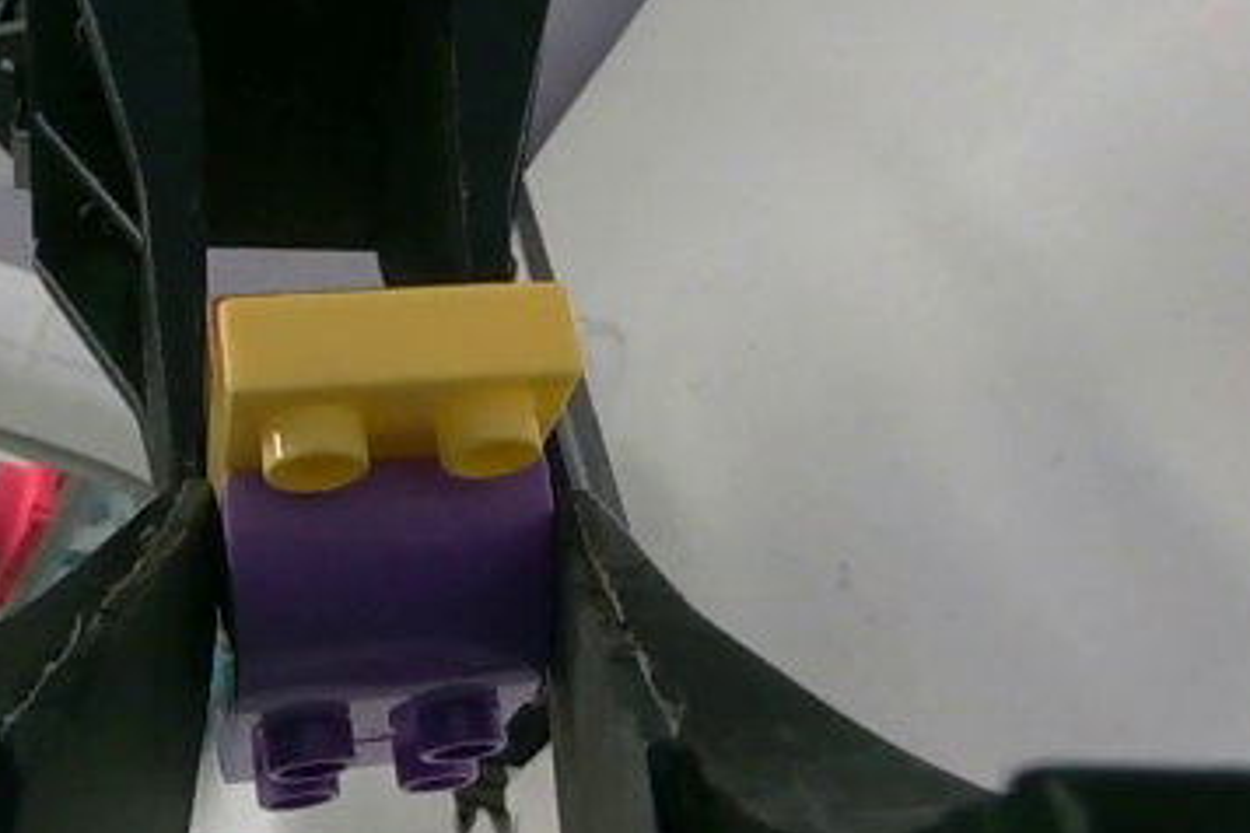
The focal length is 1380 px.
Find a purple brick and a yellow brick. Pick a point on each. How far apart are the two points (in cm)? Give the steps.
Purple brick: at (386, 596), depth ≈ 12.7 cm
Yellow brick: at (330, 383), depth ≈ 11.9 cm
Difference in the image plane ≈ 2.0 cm
Depth difference = 12.7 - 11.9 = 0.8 cm
Straight-line distance = √(difference in the image plane² + depth difference²) = √(2.0² + 0.8²) = 2.2 cm
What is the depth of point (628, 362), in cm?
61.2
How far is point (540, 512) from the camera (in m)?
0.129
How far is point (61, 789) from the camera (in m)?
0.082
